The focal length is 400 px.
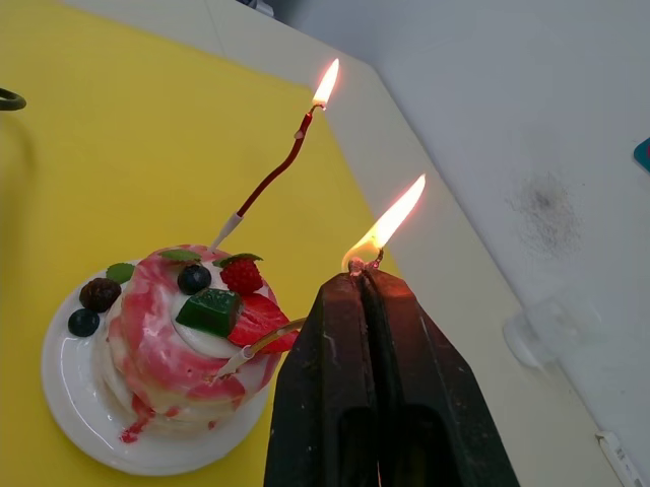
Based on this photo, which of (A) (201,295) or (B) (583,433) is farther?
(B) (583,433)

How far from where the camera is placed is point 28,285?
0.208 metres

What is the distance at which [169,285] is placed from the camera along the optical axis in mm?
178

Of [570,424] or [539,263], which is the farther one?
[539,263]

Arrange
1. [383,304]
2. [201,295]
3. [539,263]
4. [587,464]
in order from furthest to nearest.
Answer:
[539,263]
[587,464]
[201,295]
[383,304]

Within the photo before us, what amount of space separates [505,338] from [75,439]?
487 millimetres

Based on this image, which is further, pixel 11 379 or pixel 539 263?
pixel 539 263

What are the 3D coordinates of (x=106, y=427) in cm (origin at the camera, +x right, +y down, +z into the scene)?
(-10.4, 8.8, 18.2)

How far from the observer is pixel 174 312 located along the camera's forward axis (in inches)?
6.66

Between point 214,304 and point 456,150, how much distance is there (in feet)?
2.046

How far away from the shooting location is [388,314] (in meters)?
0.073

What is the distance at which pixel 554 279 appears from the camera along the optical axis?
0.573 metres

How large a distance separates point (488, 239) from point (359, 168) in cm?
26.8

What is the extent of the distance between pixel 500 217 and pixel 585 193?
0.408ft

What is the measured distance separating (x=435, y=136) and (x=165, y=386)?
67.5 cm

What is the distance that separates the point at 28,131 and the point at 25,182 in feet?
0.147

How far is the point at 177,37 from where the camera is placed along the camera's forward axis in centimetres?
46.2

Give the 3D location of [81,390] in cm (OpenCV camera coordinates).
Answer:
(-11.7, 7.1, 18.5)

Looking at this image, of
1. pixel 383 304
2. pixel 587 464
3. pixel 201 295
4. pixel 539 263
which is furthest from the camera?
pixel 539 263

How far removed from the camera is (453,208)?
0.653m

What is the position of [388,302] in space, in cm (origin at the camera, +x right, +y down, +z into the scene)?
(1.2, 1.2, 7.6)

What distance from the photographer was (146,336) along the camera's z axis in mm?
164

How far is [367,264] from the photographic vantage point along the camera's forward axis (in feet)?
0.338
